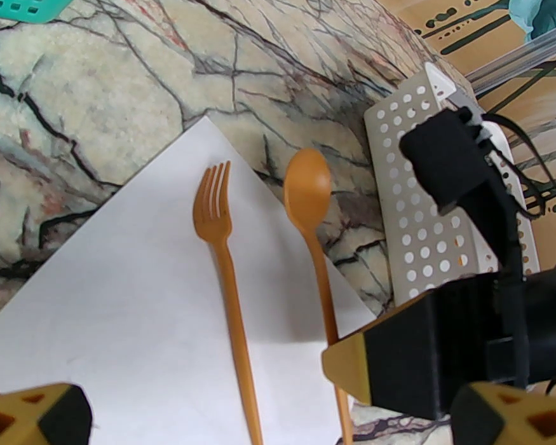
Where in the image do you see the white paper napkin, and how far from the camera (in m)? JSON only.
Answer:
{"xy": [127, 337], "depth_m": 0.184}

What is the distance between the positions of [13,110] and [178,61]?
4.66 inches

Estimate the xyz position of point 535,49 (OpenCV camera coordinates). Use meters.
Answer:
(0.515, -0.335, 0.666)

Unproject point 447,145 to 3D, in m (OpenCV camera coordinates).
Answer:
(0.078, -0.035, 0.182)

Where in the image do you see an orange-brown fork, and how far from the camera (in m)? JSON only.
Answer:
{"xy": [222, 248], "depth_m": 0.227}

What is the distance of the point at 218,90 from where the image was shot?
0.897 feet

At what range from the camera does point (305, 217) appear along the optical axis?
0.22 meters

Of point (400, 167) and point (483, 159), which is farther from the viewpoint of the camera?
point (400, 167)

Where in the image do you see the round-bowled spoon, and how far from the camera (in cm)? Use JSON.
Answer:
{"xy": [305, 189], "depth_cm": 22.0}

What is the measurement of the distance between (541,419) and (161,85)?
250 millimetres

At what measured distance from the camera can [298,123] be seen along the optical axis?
32.1 centimetres

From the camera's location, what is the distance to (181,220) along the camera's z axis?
0.737 ft

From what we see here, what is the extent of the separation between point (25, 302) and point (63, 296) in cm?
1.9

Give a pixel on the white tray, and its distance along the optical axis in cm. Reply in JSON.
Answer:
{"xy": [425, 221], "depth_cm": 32.0}

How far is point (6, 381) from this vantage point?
13.9 cm

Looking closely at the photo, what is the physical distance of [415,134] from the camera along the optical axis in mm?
188

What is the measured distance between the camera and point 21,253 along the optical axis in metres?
0.16

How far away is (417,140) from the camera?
18.8 centimetres

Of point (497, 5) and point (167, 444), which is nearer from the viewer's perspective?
point (167, 444)

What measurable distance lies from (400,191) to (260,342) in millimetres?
181

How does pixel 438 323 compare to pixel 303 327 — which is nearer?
pixel 438 323
